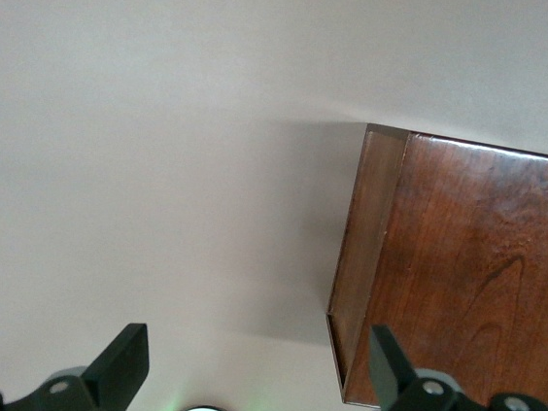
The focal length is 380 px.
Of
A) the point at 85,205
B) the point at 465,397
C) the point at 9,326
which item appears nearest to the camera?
the point at 465,397

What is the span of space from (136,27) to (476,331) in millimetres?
632

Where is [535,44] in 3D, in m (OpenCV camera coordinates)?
(0.397, -0.245, 0.556)

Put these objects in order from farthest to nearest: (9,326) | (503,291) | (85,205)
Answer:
(9,326) > (85,205) > (503,291)

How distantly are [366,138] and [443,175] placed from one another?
0.20 m

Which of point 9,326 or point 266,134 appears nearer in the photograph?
point 266,134

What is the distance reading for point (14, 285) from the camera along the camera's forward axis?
2.248ft

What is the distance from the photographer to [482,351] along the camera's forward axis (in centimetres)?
45.0

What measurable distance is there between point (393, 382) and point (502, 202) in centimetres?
36.4

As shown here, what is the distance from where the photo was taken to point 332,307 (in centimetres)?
63.4

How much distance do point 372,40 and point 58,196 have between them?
1.875 ft

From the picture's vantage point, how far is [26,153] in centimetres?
62.6

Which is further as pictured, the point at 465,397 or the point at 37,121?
the point at 37,121

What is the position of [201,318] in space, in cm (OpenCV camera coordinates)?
(-13.2, 20.5, 69.0)

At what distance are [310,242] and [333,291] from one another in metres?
0.10

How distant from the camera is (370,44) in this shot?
1.854 ft

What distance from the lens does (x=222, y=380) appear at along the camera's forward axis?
2.365 feet

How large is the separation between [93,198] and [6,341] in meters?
0.34

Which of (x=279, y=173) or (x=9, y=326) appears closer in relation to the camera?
(x=279, y=173)

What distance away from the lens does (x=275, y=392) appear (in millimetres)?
723

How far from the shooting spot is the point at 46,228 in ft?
2.16

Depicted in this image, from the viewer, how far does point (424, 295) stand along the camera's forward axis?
17.12 inches

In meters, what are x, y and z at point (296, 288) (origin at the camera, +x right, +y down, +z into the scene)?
(0.041, 0.146, 0.667)
